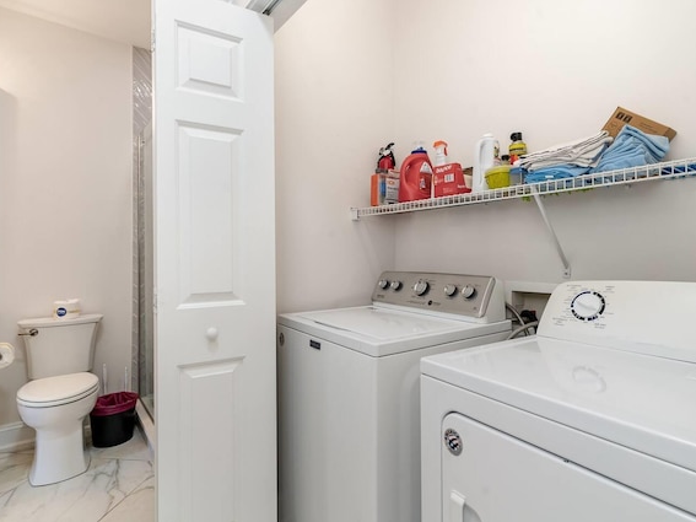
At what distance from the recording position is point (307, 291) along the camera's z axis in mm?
1986

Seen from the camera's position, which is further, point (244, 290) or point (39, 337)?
point (39, 337)

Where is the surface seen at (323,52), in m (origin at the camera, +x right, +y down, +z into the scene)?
(-0.13, -1.13, 2.04)

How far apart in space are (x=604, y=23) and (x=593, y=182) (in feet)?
2.20

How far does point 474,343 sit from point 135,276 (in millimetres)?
2529

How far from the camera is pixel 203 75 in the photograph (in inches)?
56.1

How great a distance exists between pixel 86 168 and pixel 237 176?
6.24ft

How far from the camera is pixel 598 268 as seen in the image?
1391mm

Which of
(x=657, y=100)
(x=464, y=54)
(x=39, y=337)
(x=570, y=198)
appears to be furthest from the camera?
(x=39, y=337)

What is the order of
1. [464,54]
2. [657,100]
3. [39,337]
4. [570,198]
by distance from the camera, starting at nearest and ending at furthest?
[657,100], [570,198], [464,54], [39,337]

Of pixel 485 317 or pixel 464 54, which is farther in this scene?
pixel 464 54

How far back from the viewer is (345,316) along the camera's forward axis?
5.74 feet

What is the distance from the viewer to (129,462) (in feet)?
7.68

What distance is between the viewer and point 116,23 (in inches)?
103

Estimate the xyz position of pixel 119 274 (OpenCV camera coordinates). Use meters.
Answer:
(-1.68, 0.10, 2.83)

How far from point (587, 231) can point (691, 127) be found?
44 centimetres

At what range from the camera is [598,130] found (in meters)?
1.38

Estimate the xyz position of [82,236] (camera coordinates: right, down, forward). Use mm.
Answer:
(-1859, -173, 2714)

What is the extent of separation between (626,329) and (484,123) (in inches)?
45.0

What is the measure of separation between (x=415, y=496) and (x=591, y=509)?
715mm

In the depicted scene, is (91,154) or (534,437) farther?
(91,154)

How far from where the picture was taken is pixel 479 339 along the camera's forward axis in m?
1.40

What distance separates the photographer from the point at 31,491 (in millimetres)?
2034
